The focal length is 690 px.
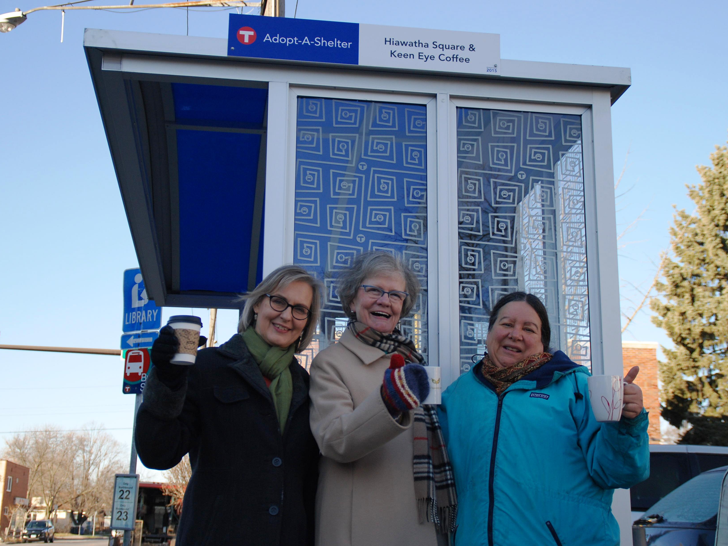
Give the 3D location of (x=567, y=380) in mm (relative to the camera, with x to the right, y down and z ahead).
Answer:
(794, 419, 2689)

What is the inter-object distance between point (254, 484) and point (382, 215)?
5.66 feet

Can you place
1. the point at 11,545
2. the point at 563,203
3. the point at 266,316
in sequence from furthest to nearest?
the point at 11,545, the point at 563,203, the point at 266,316

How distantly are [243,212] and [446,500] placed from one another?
4475 mm

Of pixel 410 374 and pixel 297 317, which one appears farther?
pixel 297 317

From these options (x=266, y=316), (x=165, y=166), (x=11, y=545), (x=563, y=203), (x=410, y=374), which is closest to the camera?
(x=410, y=374)

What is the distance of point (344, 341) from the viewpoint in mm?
2823

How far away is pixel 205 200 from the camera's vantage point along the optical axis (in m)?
6.33

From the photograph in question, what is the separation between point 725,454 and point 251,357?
604 cm

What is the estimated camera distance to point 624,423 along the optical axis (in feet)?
7.67

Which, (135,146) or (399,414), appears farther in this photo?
(135,146)

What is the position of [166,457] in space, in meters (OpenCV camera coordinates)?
(-0.69, 0.65, 2.42)

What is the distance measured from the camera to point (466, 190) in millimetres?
3785

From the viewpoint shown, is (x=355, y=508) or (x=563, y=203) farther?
(x=563, y=203)

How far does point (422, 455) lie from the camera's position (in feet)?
8.62

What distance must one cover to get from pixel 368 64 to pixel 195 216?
3.37 metres

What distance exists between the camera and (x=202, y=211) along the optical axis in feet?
21.3

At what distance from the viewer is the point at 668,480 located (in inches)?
274

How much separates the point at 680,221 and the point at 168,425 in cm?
2184

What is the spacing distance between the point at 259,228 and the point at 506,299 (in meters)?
4.23

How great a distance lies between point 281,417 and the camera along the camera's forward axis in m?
2.62

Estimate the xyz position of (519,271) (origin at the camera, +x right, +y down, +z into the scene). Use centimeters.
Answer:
(84, -1, 374)

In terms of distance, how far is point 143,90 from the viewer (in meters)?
4.40
